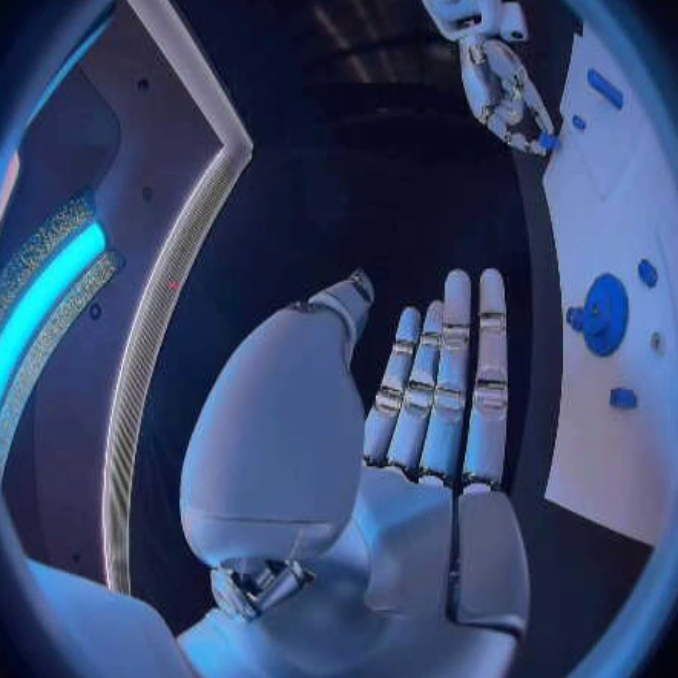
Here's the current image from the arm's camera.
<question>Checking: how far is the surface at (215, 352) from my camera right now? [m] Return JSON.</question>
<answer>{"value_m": 0.699}</answer>
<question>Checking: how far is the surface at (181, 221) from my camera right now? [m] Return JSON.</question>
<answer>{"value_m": 0.892}</answer>
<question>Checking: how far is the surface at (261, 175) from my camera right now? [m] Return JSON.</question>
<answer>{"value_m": 0.974}</answer>
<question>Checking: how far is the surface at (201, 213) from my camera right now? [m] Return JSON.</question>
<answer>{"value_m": 0.976}</answer>
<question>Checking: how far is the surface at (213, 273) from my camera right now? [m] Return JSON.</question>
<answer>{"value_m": 0.841}</answer>
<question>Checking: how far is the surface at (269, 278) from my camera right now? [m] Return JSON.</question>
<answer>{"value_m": 0.692}</answer>
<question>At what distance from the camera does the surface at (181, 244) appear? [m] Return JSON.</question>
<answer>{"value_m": 0.904}</answer>
